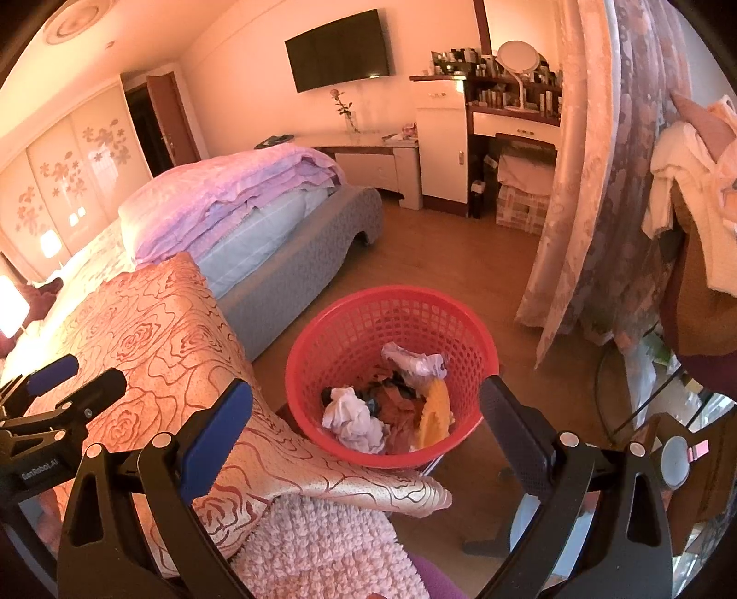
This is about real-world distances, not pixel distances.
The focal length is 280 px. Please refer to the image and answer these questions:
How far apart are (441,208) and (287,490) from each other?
160.3 cm

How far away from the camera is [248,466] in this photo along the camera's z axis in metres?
0.160

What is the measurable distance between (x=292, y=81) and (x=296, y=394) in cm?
264.2

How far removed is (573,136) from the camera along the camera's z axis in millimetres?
400

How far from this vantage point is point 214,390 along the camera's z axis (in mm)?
208

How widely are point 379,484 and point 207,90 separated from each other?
4261 mm

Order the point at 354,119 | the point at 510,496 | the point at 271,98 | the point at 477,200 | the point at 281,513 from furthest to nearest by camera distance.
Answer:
1. the point at 271,98
2. the point at 354,119
3. the point at 477,200
4. the point at 510,496
5. the point at 281,513

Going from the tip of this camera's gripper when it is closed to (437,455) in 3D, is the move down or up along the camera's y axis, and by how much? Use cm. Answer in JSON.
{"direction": "down", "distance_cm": 8.0}

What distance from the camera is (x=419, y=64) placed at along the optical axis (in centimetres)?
127.7

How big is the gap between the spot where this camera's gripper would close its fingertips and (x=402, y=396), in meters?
0.182

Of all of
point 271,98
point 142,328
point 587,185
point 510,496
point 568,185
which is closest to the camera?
point 142,328

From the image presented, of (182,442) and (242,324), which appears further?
(242,324)

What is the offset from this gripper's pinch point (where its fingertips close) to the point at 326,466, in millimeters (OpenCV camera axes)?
(-36, 107, 90)

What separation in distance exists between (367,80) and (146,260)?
1.822 metres

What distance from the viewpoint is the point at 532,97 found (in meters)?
0.968

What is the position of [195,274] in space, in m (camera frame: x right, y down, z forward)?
(-0.272, -0.046, 0.395)

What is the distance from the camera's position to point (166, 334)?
26.8 centimetres

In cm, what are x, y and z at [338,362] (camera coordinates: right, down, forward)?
(-3.4, 7.4, 34.9)

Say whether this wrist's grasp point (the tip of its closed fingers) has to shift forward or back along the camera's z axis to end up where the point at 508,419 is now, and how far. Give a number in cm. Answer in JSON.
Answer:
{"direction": "back", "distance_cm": 4.9}

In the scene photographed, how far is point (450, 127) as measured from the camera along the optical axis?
1.150 meters

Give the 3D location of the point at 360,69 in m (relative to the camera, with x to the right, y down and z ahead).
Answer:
(-0.035, -1.604, 1.461)

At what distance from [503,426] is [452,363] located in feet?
0.827

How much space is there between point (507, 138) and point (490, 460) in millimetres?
1269

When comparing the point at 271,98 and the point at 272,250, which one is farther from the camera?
the point at 271,98

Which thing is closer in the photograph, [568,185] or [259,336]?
[568,185]

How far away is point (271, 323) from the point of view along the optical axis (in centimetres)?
99.8

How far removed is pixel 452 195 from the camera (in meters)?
1.431
